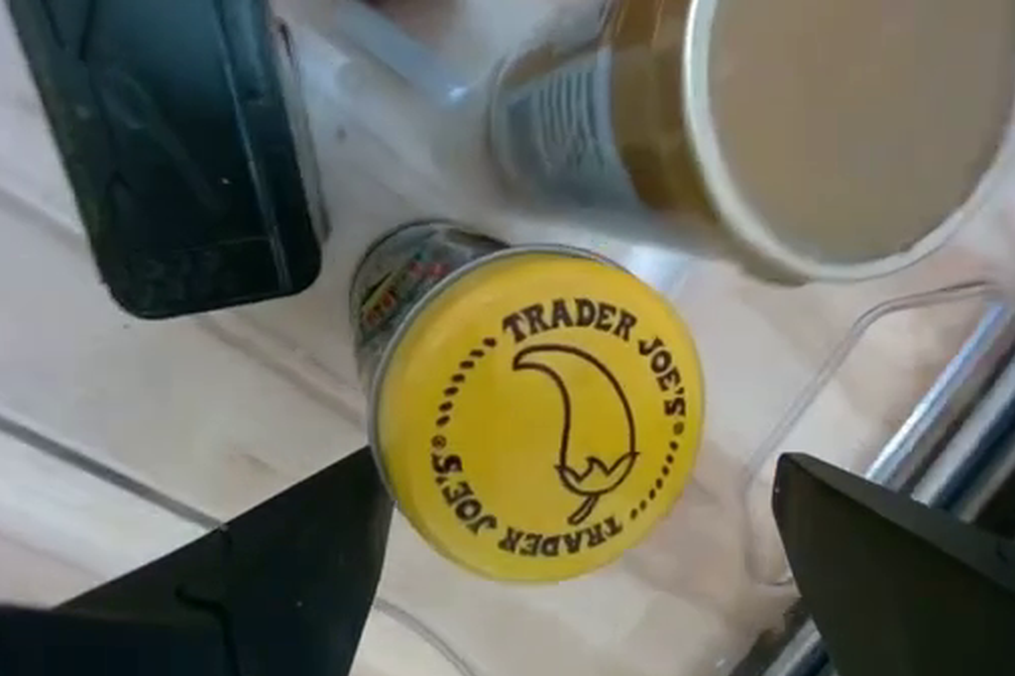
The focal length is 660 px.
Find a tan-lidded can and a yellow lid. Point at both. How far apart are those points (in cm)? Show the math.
Tan-lidded can: pixel (802, 124), depth ~ 8.7 cm
Yellow lid: pixel (537, 424), depth ~ 9.1 cm
Offset across the image ~ 5.4 cm
Depth offset = 9.1 - 8.7 = 0.4 cm
Distance = sqrt(offset across the image**2 + depth offset**2) = sqrt(5.4**2 + 0.4**2) = 5.4 cm
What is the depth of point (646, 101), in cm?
9.3
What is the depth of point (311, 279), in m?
0.105
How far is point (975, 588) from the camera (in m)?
0.064
